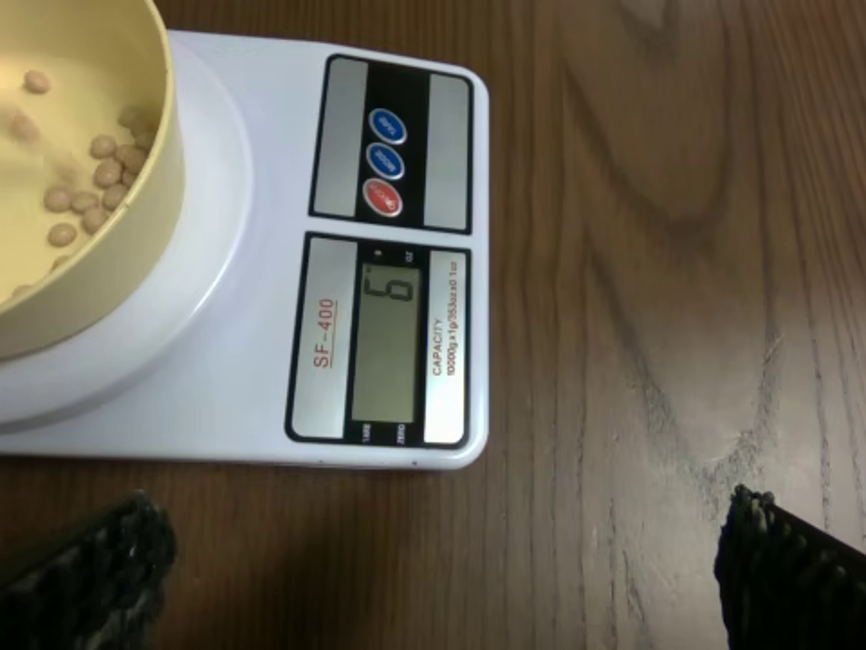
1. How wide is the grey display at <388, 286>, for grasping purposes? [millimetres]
approx. 19 millimeters
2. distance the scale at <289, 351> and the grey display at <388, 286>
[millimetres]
approx. 38 millimeters
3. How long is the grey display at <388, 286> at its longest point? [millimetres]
approx. 50 millimeters
